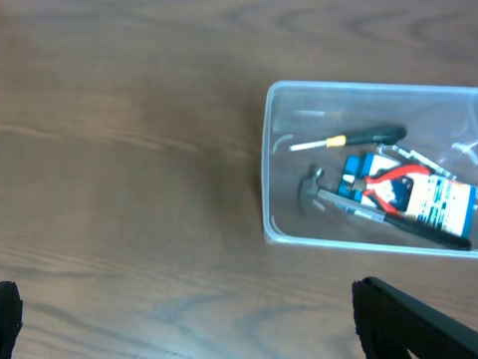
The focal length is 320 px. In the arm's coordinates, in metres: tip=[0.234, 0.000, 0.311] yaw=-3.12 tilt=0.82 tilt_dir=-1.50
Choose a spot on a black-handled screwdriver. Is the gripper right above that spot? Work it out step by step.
Black-handled screwdriver: at (384, 135)
Where the gripper would land: (209, 300)
Error right in the image ≈ 0.231 m
Error up in the image ≈ 0.203 m
Image right, in the arm's axes = (cos(yaw), sin(yaw)) = (cos(-3.12), sin(-3.12)) = (-1.000, -0.022)
Image up, in the arm's axes = (-sin(yaw), cos(yaw)) = (0.022, -1.000)
Move = error right * image right + error up * image up = 0.231 * (-1.000, -0.022) + 0.203 * (0.022, -1.000) = (-0.227, -0.208) m
New position = tip + move = (0.234, 0.000) + (-0.227, -0.208) = (0.007, -0.208) m
Length of the move = sqrt((-0.227)^2 + (-0.208)^2) = 0.308 m
Lined up (within 0.02 m)? 0.308 >= 0.02, so no
